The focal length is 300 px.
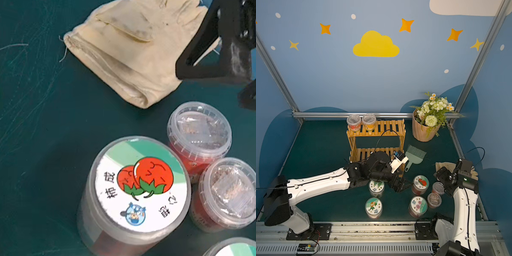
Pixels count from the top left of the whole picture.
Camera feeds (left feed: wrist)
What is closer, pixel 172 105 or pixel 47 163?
pixel 47 163

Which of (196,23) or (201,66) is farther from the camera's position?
(196,23)

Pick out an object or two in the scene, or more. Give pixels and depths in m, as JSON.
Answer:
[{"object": "seed container", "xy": [198, 131], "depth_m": 0.304}, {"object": "tomato jar", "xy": [142, 187], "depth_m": 0.244}]

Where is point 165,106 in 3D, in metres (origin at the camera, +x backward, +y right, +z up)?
(-0.396, 0.051, 0.025)

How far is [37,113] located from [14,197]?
0.275 feet

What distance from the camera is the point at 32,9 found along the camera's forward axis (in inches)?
16.14

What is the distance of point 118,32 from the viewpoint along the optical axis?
417mm

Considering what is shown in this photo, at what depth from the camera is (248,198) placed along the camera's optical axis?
11.31 inches

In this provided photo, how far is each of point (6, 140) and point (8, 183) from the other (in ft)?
0.132

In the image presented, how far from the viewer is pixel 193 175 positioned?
31.4 centimetres

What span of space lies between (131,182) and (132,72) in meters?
0.178

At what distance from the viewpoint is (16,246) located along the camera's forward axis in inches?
11.34

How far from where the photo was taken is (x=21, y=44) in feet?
1.259

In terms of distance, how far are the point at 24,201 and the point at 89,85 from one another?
0.139m

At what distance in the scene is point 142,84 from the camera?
38.0cm

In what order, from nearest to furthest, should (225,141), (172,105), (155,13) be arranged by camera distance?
(225,141), (172,105), (155,13)

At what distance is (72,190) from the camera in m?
0.319

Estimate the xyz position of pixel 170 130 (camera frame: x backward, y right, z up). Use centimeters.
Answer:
(-29.9, 4.3, -0.4)
